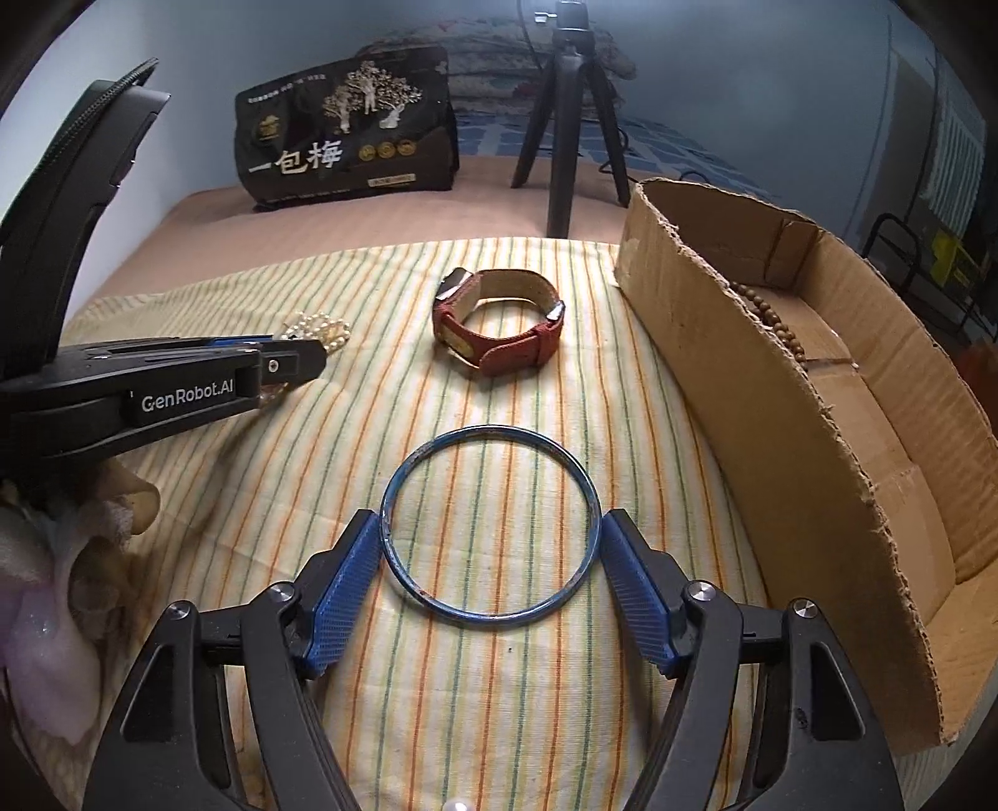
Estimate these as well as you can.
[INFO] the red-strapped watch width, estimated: 0.054 meters
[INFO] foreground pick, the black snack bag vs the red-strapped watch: The red-strapped watch
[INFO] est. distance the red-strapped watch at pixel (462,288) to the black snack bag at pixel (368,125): 0.248 meters
